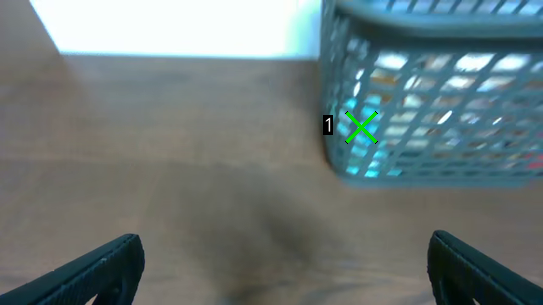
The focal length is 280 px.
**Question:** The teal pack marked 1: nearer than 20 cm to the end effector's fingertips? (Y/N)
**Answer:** N.

